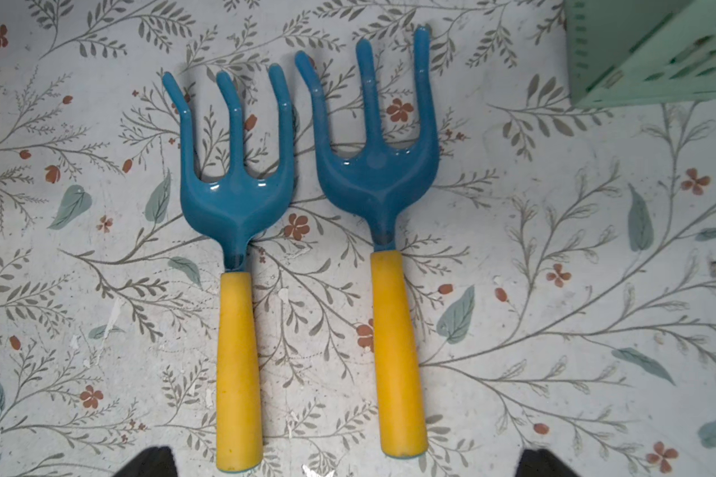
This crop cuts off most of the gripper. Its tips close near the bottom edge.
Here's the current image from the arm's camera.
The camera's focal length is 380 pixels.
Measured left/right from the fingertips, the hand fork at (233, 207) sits 74 millimetres left.
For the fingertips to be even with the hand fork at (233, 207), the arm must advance 156 millimetres.
